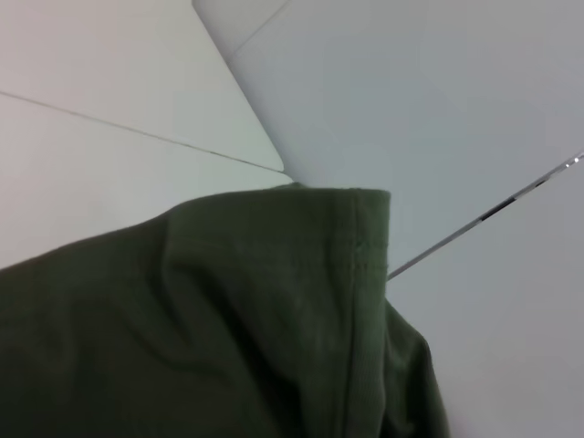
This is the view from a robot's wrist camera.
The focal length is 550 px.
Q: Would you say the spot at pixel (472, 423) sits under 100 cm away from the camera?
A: yes
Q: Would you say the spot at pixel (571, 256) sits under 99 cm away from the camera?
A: yes
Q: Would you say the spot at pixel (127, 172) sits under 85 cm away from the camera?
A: yes
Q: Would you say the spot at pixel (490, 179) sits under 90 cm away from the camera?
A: yes
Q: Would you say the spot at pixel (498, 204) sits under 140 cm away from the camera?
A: yes
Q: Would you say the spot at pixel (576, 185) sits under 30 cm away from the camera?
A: no
